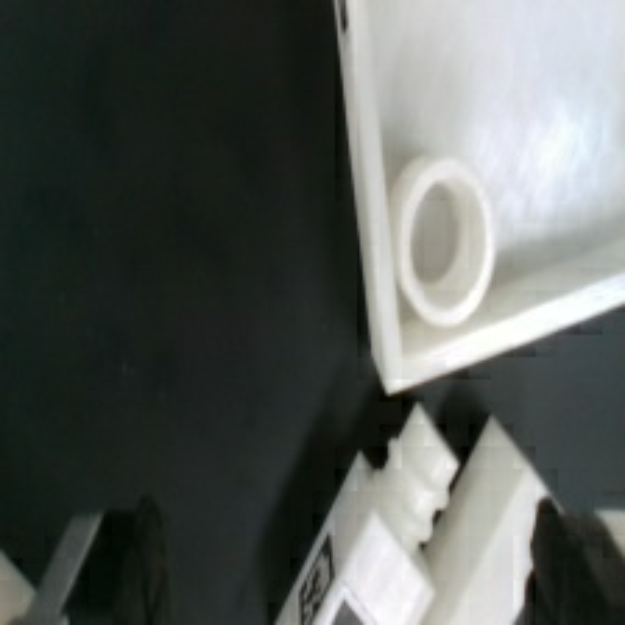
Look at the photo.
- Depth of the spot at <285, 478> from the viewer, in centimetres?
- Approximately 18.2 cm.
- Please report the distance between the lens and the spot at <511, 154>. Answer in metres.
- Approximately 0.173 m.
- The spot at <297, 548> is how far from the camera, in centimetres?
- Approximately 18.6 cm.
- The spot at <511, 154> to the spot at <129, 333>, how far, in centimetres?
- Approximately 15.4 cm.
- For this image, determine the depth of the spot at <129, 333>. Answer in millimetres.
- Approximately 171 mm.
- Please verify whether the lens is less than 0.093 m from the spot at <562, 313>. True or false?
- False.
